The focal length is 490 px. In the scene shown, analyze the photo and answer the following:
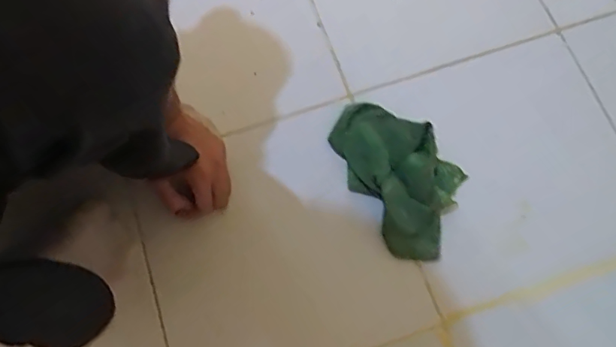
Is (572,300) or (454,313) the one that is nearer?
(454,313)

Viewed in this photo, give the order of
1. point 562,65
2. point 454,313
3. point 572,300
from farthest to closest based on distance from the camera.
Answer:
point 562,65, point 572,300, point 454,313

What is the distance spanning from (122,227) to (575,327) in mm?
541

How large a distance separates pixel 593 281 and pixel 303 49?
1.504 feet

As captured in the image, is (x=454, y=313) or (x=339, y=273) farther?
(x=339, y=273)

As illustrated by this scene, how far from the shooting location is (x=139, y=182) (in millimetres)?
587

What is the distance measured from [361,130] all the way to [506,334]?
1.016 ft

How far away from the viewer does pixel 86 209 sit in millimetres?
536

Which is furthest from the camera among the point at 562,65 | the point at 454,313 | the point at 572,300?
the point at 562,65

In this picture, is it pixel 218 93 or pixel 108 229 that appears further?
pixel 218 93

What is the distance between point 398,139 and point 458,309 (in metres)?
0.200

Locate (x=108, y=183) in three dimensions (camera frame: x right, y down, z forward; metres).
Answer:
(-0.229, 0.012, 0.562)

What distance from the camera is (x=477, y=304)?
21.03 inches

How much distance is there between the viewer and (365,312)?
0.654 m

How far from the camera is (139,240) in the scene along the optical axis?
56.9 centimetres

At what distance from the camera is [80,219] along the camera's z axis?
0.528 metres

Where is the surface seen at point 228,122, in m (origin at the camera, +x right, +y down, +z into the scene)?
(-0.100, -0.065, 0.617)

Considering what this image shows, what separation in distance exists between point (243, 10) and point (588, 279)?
0.555 m

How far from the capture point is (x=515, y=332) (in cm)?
59.8

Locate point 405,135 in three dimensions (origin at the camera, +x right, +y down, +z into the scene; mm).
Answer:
(113, -44, 571)

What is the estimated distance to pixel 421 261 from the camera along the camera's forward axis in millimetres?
556

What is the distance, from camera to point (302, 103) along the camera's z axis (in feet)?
2.041

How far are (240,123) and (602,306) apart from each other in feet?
1.585
